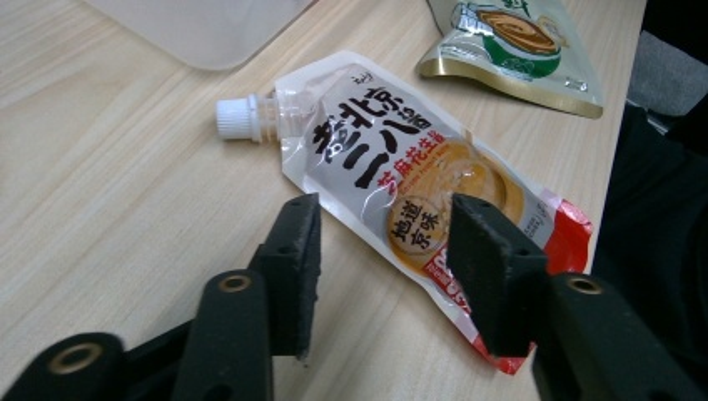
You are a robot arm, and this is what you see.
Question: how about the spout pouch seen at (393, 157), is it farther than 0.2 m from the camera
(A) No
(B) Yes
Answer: A

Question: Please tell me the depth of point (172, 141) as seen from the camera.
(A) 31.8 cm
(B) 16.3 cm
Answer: B

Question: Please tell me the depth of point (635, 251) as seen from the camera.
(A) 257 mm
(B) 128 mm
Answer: A

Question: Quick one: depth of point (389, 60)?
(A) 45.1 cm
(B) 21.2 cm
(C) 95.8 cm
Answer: B

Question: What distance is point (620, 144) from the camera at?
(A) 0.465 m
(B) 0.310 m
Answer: B

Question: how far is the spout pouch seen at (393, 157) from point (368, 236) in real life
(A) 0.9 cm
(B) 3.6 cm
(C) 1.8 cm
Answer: B

